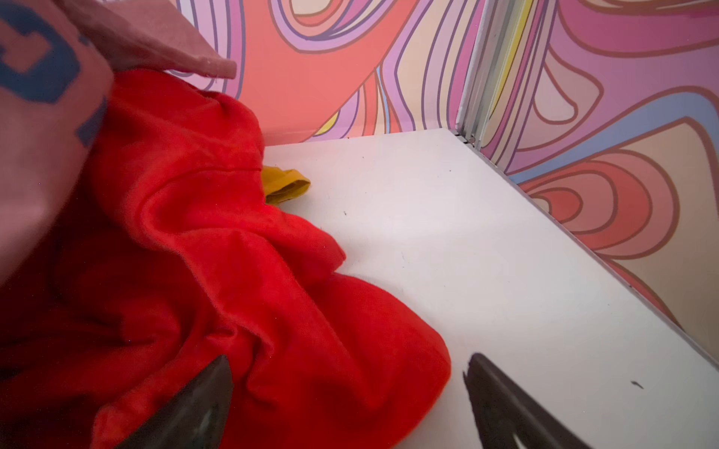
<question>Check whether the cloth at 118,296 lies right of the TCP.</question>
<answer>nope</answer>
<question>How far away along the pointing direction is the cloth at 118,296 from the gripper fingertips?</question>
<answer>about 1.9 centimetres</answer>
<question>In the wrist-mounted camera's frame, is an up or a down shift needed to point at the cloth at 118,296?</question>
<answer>up</answer>
